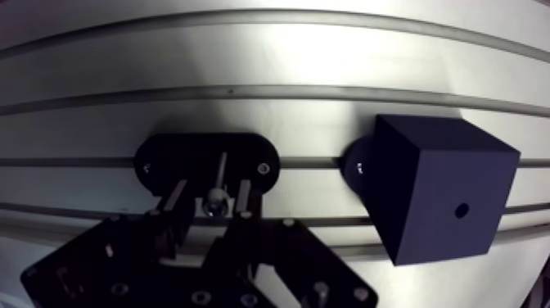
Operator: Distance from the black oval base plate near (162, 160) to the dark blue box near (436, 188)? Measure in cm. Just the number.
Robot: 17.4
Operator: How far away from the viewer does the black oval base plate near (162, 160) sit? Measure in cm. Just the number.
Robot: 20.8
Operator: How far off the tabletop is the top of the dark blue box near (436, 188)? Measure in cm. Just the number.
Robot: 7.0
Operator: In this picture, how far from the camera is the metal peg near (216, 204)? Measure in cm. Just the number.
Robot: 17.0
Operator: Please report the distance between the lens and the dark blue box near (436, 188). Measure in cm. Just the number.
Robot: 15.1
